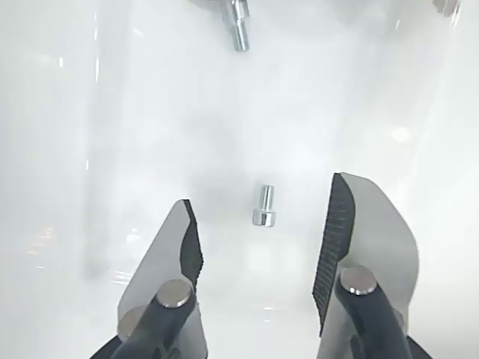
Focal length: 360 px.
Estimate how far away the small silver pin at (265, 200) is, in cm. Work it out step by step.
True span ≈ 2.4 cm
Edges: (263, 226), (267, 185)
Span in pixels = √((267 - 263)² + (226 - 185)²) = 41 px
Depth = focal length · true span / span in pixels = 360 · 2.4 / 41 = 21.1 cm
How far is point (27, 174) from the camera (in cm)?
18.2
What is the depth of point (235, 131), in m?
0.19
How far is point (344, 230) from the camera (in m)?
0.10
